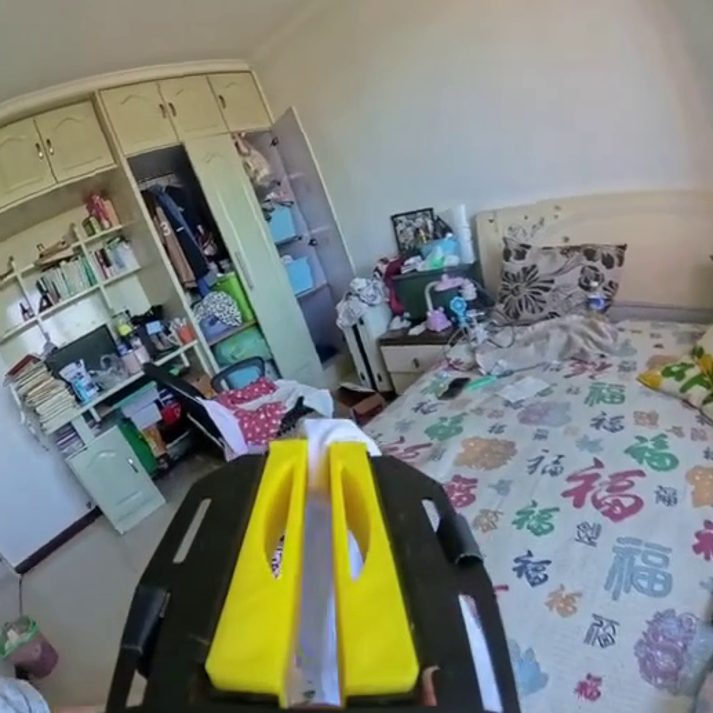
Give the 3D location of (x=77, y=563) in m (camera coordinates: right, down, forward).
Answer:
(-1.797, 1.248, 1.801)

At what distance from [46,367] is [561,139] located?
2.985 metres

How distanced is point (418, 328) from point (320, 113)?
1.684 metres

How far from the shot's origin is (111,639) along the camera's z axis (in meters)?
1.176

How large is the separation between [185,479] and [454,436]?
6.690 ft

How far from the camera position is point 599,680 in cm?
39.4

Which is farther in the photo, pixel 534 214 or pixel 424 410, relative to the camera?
pixel 534 214

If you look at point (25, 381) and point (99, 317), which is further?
point (99, 317)

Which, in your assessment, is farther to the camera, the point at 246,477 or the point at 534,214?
the point at 534,214

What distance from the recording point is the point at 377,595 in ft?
0.207

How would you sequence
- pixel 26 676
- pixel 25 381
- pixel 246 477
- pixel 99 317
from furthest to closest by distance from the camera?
pixel 99 317 > pixel 25 381 > pixel 26 676 > pixel 246 477

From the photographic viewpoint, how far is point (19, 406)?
65.58 inches

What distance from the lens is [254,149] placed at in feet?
8.820

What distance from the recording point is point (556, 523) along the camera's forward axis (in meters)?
0.737

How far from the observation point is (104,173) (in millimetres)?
1992

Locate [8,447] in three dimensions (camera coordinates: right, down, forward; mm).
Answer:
(-2315, 474, 1858)

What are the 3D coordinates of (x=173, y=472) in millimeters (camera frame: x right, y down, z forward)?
(-1380, 830, 2584)

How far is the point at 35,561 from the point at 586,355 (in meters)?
3.562

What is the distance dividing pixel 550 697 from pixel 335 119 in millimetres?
2996

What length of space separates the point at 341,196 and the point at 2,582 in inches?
139.34

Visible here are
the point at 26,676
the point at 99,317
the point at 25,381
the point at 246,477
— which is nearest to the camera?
the point at 246,477

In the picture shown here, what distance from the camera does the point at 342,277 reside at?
302.8cm

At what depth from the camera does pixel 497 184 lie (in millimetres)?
2035
